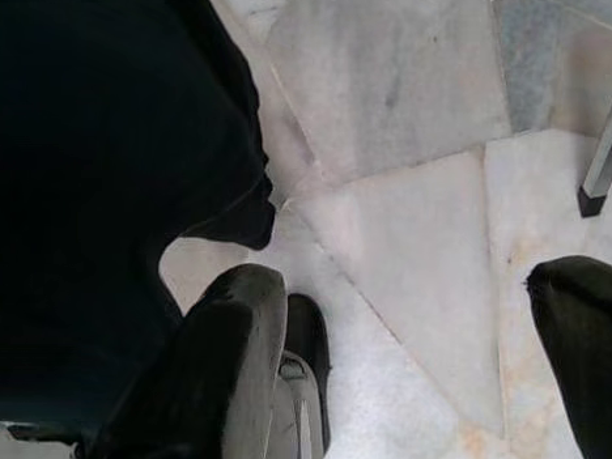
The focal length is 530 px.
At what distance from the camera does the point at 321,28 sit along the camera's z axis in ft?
2.134

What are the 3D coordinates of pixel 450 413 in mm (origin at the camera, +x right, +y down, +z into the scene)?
(173, 220, 624)

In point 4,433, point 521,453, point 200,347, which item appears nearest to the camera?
point 200,347

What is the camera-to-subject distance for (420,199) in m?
0.634

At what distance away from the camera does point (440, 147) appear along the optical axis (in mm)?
634

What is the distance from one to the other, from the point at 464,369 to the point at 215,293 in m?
0.598

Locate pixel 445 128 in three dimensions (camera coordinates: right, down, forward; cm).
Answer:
(17.0, -12.3, 63.4)

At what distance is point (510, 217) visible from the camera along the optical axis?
62.5 centimetres

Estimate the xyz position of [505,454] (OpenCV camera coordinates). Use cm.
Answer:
(23.8, 26.8, 61.9)

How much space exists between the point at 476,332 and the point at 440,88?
30.0 cm

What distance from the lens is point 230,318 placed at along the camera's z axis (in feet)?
0.243

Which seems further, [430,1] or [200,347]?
[430,1]

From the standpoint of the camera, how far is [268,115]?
0.651 metres

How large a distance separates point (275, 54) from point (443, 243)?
31.2cm

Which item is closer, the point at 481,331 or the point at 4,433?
the point at 4,433

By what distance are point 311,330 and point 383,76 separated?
0.317 m

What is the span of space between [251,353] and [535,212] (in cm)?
62.1

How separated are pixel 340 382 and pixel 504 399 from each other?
19.6 centimetres

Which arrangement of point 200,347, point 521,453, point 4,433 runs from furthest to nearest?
point 521,453 > point 4,433 > point 200,347

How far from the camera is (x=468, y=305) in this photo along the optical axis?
24.65 inches

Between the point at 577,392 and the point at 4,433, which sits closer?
the point at 577,392

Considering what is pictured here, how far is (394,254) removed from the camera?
0.634 metres

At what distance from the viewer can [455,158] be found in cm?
63.2
